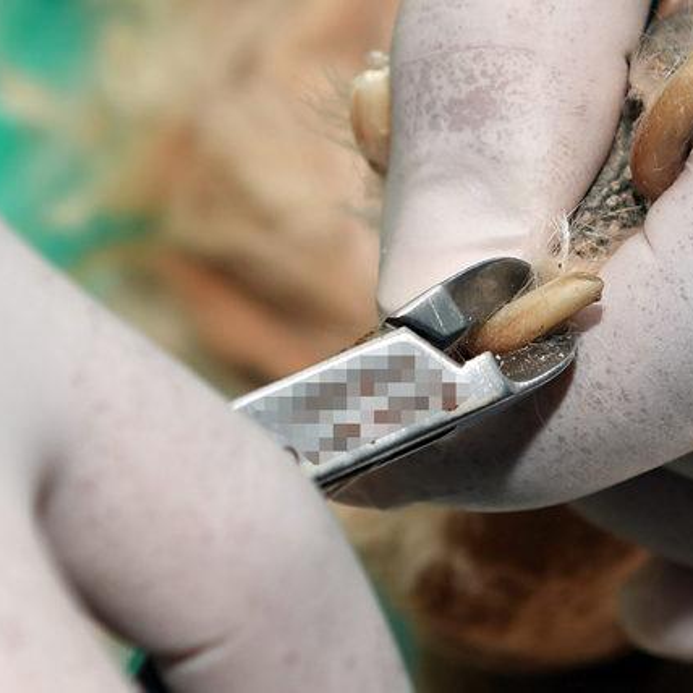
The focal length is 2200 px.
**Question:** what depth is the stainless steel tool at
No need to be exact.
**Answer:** 0.30m.

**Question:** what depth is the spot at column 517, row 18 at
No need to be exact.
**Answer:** 0.33m.

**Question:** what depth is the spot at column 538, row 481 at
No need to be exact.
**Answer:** 0.32m.

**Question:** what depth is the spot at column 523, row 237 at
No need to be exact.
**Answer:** 0.32m.

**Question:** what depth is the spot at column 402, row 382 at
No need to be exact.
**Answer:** 0.30m.

